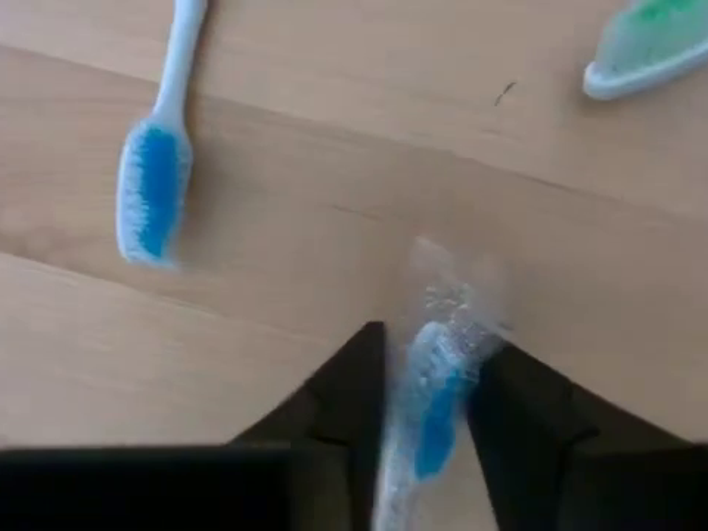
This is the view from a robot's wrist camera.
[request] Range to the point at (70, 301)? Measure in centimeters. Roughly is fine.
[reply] about 12 cm
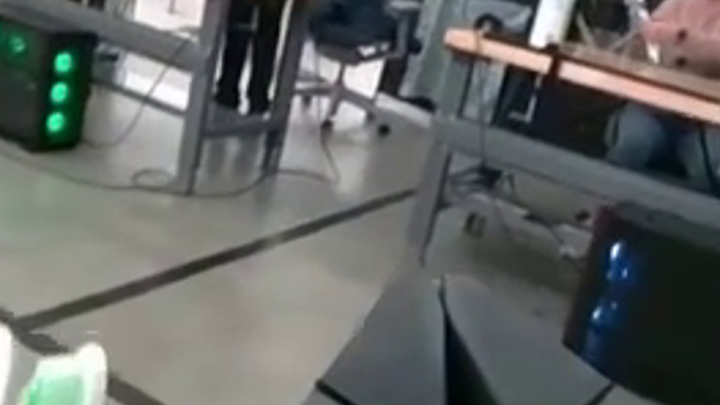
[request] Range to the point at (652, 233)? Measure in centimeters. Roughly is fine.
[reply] about 244 cm
